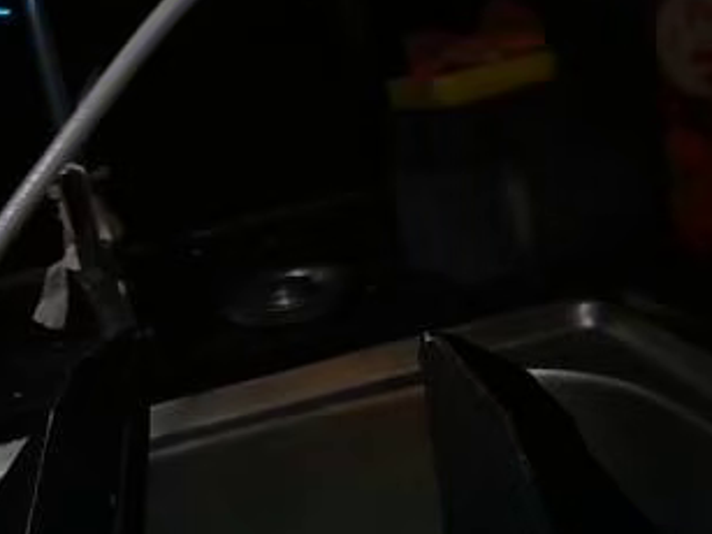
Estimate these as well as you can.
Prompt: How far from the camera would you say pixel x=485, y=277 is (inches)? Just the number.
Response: 20.6

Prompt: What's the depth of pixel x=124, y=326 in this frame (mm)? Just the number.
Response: 503

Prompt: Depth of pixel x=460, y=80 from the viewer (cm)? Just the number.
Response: 49.4

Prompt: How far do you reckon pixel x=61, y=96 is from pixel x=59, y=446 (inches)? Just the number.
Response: 16.8

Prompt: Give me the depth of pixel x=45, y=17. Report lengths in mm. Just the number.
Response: 461

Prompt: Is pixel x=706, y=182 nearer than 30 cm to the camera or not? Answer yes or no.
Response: No

